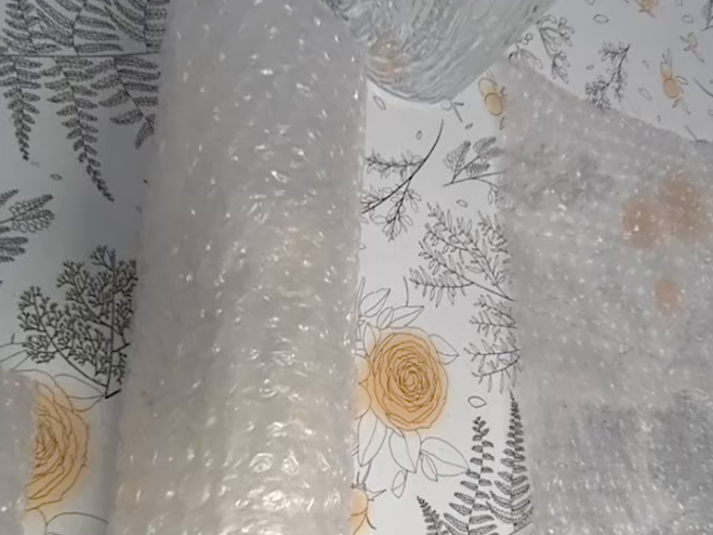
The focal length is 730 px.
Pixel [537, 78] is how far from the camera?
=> 38.2 centimetres.
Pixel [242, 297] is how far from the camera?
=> 20.3 centimetres.
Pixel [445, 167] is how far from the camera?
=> 33.9 centimetres.
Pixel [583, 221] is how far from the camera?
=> 37.2 centimetres.
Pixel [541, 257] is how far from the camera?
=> 35.4 centimetres.
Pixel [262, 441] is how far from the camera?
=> 19.3 centimetres.
